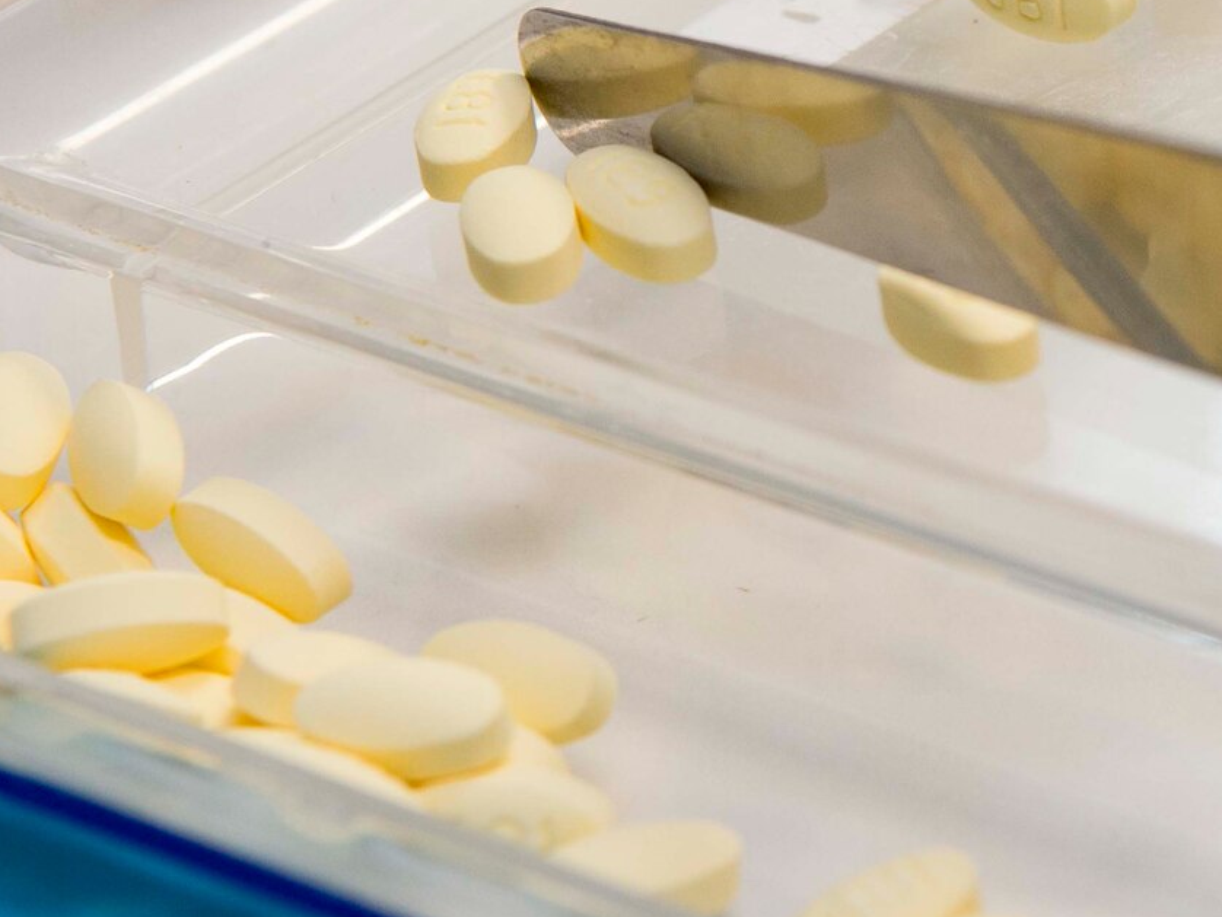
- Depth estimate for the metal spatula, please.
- It's roughly 31 cm from the lens.
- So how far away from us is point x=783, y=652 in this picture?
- Somewhere near 31 cm.
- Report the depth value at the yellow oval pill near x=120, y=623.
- Somewhere near 30 cm.
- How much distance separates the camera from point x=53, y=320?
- It's roughly 34 cm from the lens.
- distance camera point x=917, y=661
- Approximately 31 cm.
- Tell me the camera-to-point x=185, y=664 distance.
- Looks like 30 cm.
